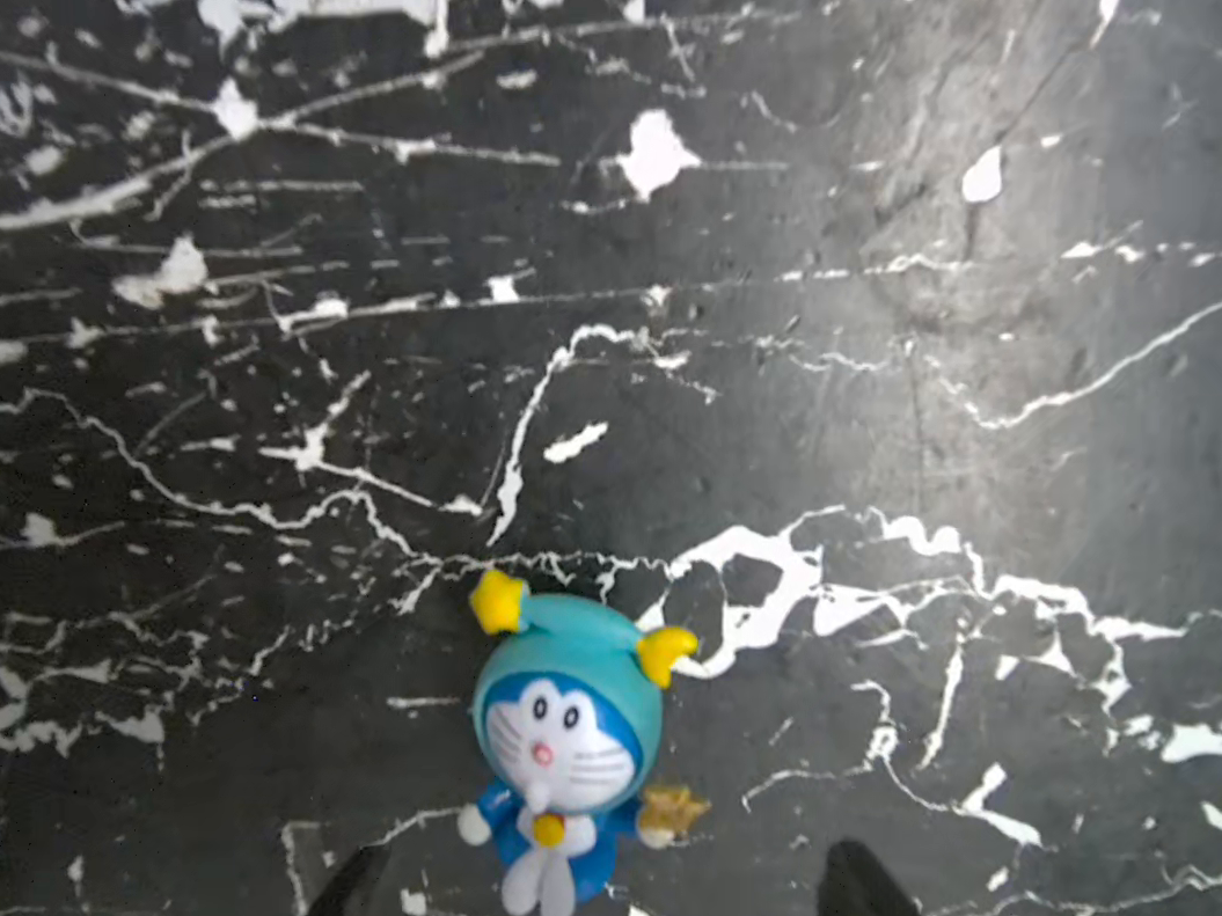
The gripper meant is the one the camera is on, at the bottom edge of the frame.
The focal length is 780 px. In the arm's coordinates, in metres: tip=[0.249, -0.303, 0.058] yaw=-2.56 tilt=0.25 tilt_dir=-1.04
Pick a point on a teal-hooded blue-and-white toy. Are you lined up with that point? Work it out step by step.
Teal-hooded blue-and-white toy: pixel (566, 745)
Spot straight below the gripper: (618, 785)
Offset right in the image ≈ -0.007 m
Offset up in the image ≈ 0.007 m
Image right, in the arm's axes = (cos(yaw), sin(yaw)) = (cos(-2.56), sin(-2.56)) = (-0.836, -0.549)
Image up, in the arm's axes = (-sin(yaw), cos(yaw)) = (0.549, -0.836)
Move = offset right × image right + offset up × image up = -0.007 × (-0.836, -0.549) + 0.007 × (0.549, -0.836) = (0.010, -0.002) m
Goal = tip + move = (0.249, -0.303) + (0.010, -0.002) = (0.259, -0.305) m
Distance to move = √(0.010² + (-0.002)²) = 0.010 m
Lined up (within 0.02 m)? 0.010 < 0.02, so yes
